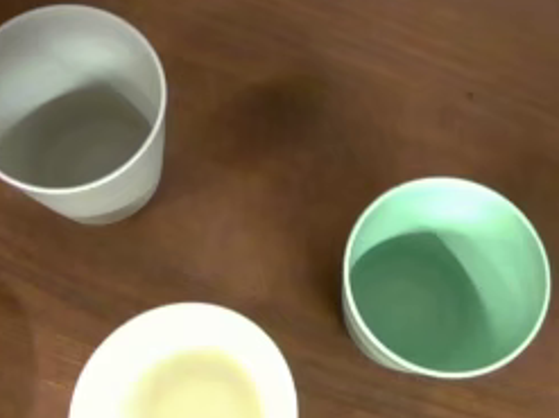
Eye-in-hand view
the surface at (519, 227) further from lens than the surface at (523, 193)
A: No
B: Yes
A
the surface at (272, 152) further from lens than the surface at (44, 77)
A: No
B: Yes
B
Tell me the distance from the viewpoint to the surface at (485, 401).
A: 339 millimetres
B: 509 millimetres
A
